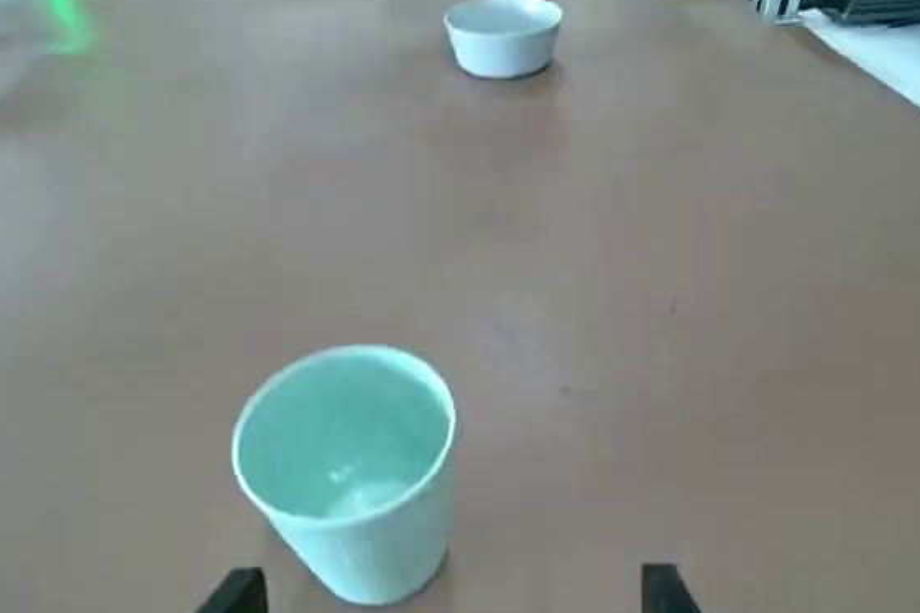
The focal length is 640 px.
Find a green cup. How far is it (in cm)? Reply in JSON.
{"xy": [349, 472], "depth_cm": 28.0}
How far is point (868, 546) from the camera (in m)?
0.267
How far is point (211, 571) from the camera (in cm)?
26.9
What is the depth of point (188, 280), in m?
0.418
